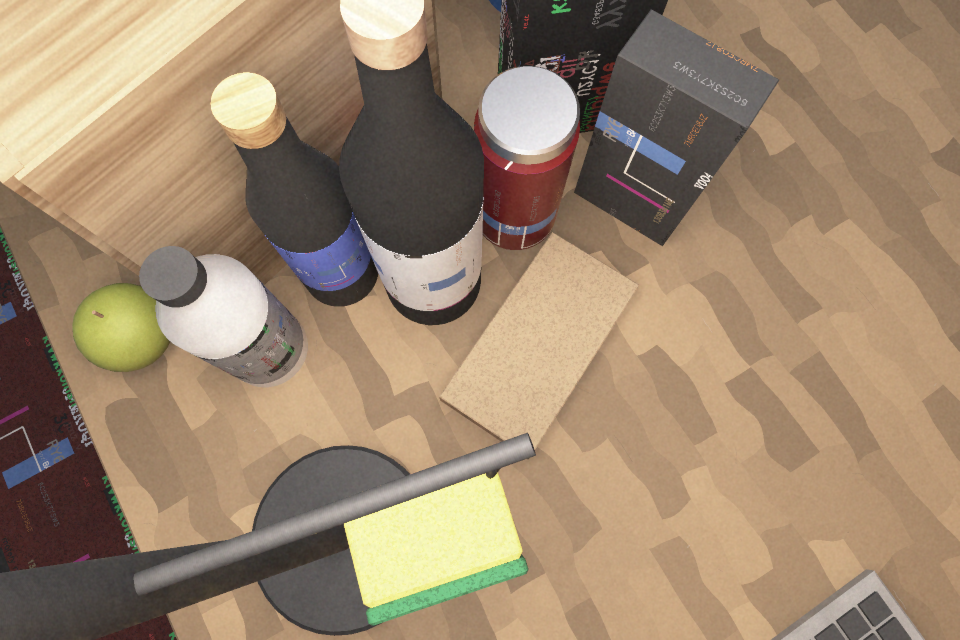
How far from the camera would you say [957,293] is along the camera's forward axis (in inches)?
20.74

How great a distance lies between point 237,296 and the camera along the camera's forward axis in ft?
1.249

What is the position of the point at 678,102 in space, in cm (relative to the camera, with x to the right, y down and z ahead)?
(11.4, -12.5, 38.2)

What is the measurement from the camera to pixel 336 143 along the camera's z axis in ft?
1.510

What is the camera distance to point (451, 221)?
13.47 inches

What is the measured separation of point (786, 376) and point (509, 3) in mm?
342

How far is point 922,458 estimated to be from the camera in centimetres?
49.2

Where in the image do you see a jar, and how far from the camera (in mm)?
[525, 153], 388 mm

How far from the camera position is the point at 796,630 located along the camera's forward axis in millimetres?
448

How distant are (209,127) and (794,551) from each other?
47.2 cm

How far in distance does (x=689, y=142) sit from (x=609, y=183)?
0.329 feet

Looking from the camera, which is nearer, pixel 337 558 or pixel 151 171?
pixel 151 171

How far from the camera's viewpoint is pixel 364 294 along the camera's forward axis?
1.696 ft

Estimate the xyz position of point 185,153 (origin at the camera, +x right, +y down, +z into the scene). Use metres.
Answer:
(-0.157, -0.089, 0.353)

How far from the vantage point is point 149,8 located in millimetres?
311

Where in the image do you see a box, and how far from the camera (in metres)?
[539, 342], 0.493 metres

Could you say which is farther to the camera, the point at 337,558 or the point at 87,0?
the point at 337,558

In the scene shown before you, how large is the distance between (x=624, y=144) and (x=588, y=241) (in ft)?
0.343

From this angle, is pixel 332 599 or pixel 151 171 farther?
pixel 332 599
